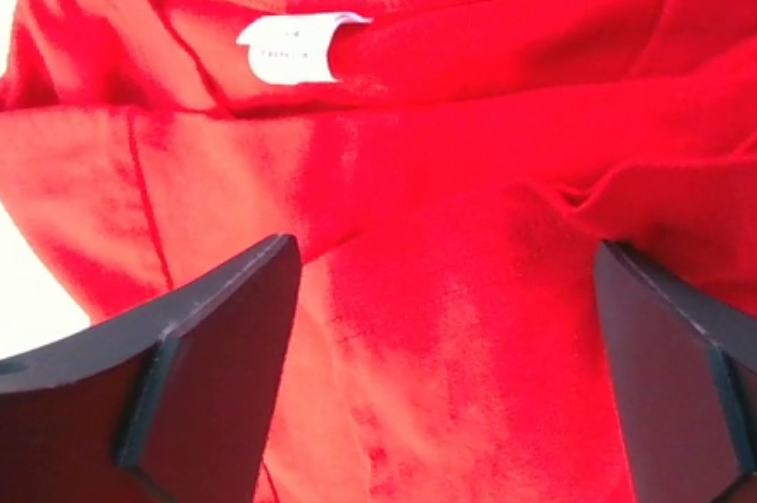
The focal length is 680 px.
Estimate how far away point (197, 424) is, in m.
0.09
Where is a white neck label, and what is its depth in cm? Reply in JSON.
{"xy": [299, 47], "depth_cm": 15.5}
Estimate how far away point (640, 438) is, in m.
0.12
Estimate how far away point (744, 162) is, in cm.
11.5
